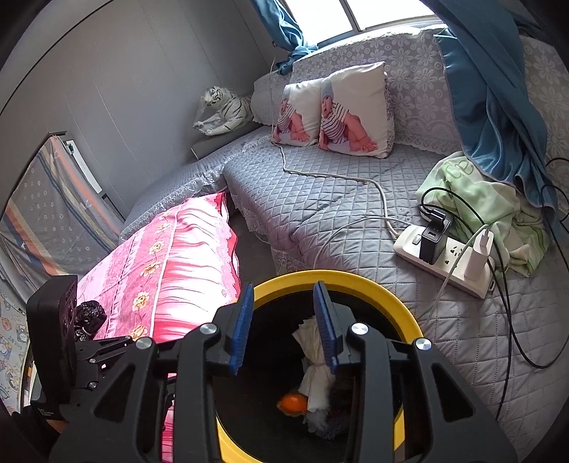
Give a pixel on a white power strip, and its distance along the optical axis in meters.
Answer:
[445,256], 0.294 meters

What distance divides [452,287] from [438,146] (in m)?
0.579

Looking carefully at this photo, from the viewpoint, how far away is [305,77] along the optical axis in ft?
3.670

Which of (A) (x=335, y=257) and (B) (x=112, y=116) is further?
(B) (x=112, y=116)

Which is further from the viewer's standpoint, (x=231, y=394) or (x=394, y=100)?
(x=394, y=100)

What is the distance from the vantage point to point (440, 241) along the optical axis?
27.4 cm

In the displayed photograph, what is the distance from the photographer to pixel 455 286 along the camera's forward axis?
10.54 inches

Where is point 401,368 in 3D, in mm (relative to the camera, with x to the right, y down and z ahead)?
(46, 54, 64)

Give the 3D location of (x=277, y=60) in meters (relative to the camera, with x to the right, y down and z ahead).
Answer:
(-0.065, -1.638, 1.632)

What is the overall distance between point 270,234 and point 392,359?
1.999 ft

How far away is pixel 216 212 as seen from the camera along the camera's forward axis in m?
0.659

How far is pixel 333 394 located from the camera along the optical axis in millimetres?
266

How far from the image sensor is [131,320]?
303 millimetres

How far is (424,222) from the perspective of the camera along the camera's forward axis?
39.9 cm

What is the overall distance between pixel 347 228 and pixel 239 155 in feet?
3.482

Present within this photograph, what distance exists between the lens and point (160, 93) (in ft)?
5.496

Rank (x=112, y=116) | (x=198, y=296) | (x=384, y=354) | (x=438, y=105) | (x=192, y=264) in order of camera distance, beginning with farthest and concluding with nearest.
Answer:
(x=112, y=116) → (x=438, y=105) → (x=192, y=264) → (x=198, y=296) → (x=384, y=354)

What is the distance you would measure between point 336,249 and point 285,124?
91.6 cm
